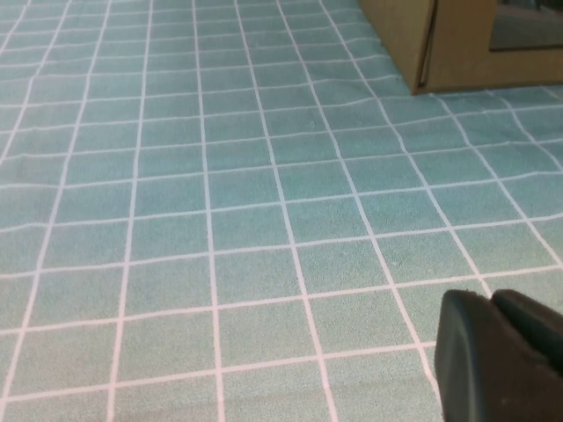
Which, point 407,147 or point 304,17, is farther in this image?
point 304,17

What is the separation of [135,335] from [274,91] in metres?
0.25

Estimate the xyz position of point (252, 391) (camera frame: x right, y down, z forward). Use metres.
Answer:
(-0.011, 0.077, 0.237)

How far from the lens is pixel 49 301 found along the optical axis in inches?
10.96

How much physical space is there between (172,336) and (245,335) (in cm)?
3.5

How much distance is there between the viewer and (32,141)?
0.39 meters

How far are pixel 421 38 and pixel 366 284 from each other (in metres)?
0.21

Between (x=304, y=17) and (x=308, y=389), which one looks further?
(x=304, y=17)

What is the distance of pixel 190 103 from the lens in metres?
0.43

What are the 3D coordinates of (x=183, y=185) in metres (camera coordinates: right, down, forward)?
(-0.062, -0.020, 0.349)

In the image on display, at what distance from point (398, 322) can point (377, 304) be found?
0.01 meters

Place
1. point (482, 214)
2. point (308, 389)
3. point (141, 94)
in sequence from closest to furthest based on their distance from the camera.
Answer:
1. point (308, 389)
2. point (482, 214)
3. point (141, 94)

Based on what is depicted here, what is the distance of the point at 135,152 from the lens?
0.38 meters

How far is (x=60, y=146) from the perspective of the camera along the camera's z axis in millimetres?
386

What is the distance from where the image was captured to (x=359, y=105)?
42.1 centimetres

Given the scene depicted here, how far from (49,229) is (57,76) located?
20.4 cm

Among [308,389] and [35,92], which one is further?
[35,92]

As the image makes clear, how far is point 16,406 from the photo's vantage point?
0.23 meters

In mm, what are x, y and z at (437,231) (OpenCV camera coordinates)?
(92, 9, 311)

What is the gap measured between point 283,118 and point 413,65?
11.2cm

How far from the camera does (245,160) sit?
0.37m

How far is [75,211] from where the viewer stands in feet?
1.09

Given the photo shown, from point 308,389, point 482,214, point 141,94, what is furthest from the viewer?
point 141,94
